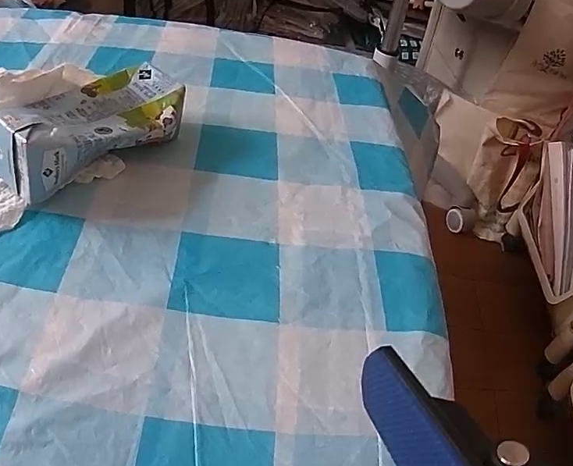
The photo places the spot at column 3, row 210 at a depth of 23.5 centimetres.
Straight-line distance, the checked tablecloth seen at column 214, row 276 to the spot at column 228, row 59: 25.3 centimetres.
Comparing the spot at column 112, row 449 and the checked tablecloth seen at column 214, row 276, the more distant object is the checked tablecloth seen at column 214, row 276.
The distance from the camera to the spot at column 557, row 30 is 70.8 centimetres.
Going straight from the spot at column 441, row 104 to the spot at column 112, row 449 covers 90.8 centimetres.
